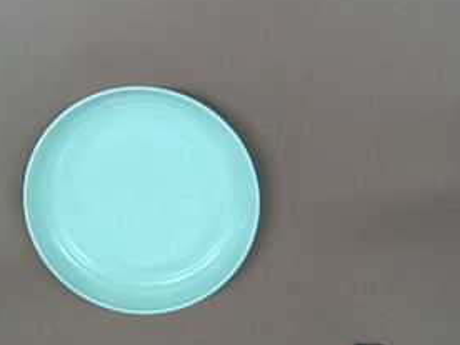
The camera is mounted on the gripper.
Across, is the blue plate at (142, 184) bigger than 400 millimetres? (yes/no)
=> No
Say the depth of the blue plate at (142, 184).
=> About 559 millimetres
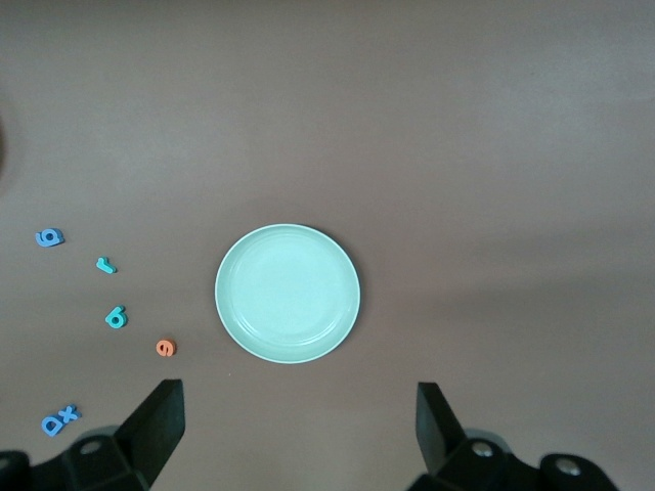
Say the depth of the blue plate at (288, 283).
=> About 559 millimetres
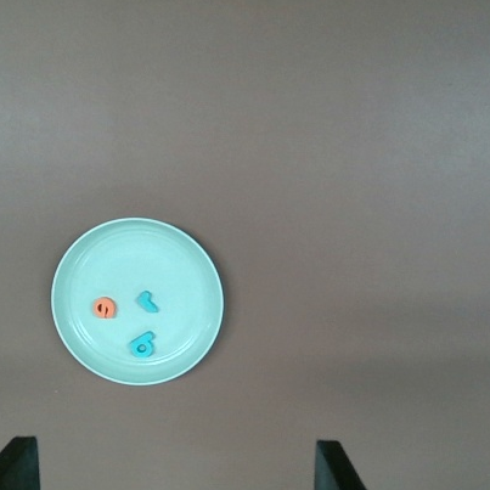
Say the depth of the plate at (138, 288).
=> About 561 millimetres
